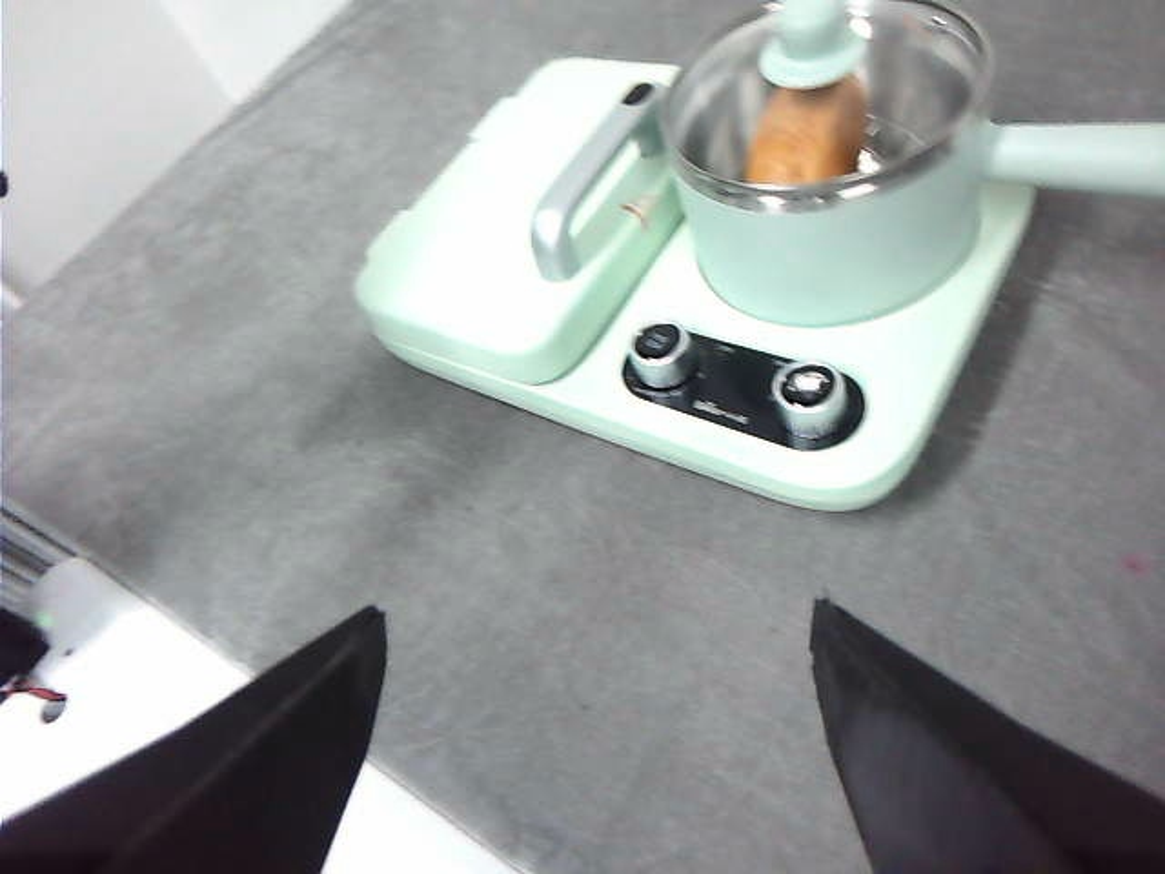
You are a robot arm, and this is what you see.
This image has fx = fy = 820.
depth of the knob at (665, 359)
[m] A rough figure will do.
0.43 m
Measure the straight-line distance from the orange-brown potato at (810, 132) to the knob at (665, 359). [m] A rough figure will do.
0.13 m
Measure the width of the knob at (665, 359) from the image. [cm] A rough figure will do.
3 cm
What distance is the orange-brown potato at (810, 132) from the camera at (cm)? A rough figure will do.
40 cm
